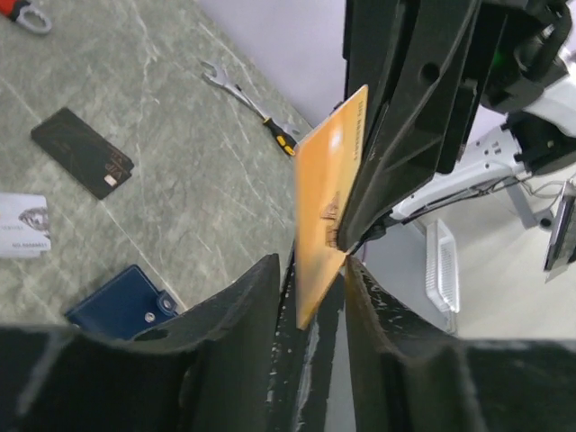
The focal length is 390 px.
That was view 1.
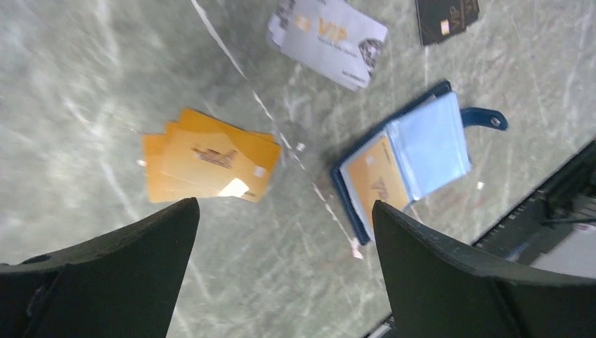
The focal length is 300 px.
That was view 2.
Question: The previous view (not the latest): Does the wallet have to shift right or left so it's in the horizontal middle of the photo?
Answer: right

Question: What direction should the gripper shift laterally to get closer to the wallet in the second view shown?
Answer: right

